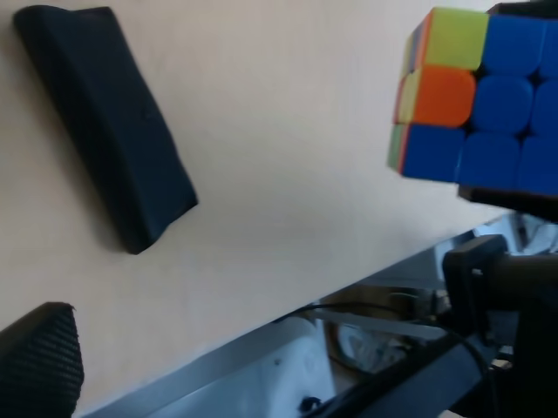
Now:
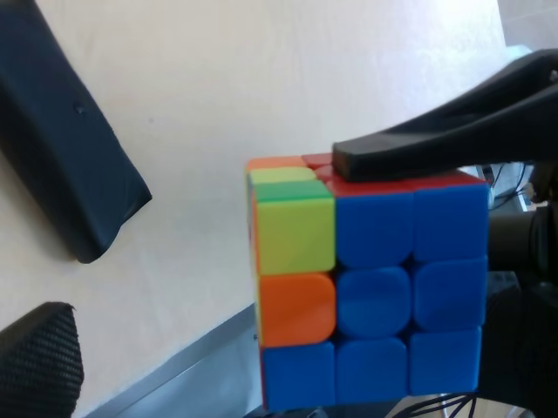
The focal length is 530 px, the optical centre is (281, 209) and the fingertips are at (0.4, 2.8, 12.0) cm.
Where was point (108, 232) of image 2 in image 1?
[158, 226]
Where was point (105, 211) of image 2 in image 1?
[157, 207]
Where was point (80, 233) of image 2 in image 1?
[133, 224]
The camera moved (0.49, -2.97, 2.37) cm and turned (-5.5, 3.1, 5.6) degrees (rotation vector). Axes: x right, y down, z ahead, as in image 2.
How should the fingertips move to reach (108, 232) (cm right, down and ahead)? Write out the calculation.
Same point in image 1: (158, 226)
Lens distortion: small
Corrected for the turn = (158, 226) rotated by (5.5, -3.1, -5.6) degrees = (127, 189)
Disparity in y = 189 - 232 = -43 px
Pixels from centre = 189 - 209 = -20 px
Depth = (focal length * move down - pixels from centre * move ahead) / disparity = (530 * (-2.97) - (-20) * 2.37) / (-43) = (-1574.1 - (-47.4)) / (-43) = -1526.7 / (-43) = 35.5 cm
Right of the camera = (x - centre x) * depth / focal length = (108 - 281) * 35.5 / 530 = -11.6 cm
Down from the camera = (y - centre y) * depth / focal length = (232 - 209) * 35.5 / 530 = 1.5 cm
Offset = (right, down, depth) - fingertips = (-11.6, 1.5, 35.5) - (0.4, 2.8, 12.0) = (-12.0, -1.3, 23.5) cm
Between the fingers? no
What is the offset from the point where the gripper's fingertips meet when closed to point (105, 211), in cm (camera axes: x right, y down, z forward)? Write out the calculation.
Same point in image 1: (157, 207)
Lens distortion: small
Corrected for the turn = (157, 207) rotated by (5.5, -3.1, -5.6) degrees = (124, 169)
Disparity in y = 169 - 211 = -42 px
Pixels from centre = 169 - 209 = -40 px
Depth = (focal length * move down - pixels from centre * move ahead) / disparity = (530 * (-2.97) - (-40) * 2.37) / (-42) = (-1574.1 - (-94.8)) / (-42) = -1479.3 / (-42) = 35.2 cm
Right of the camera = (x - centre x) * depth / focal length = (105 - 281) * 35.2 / 530 = -11.7 cm
Down from the camera = (y - centre y) * depth / focal length = (211 - 209) * 35.2 / 530 = 0.1 cm
Offset = (right, down, depth) - fingertips = (-11.7, 0.1, 35.2) - (0.4, 2.8, 12.0) = (-12.1, -2.7, 23.2) cm
Between the fingers? no
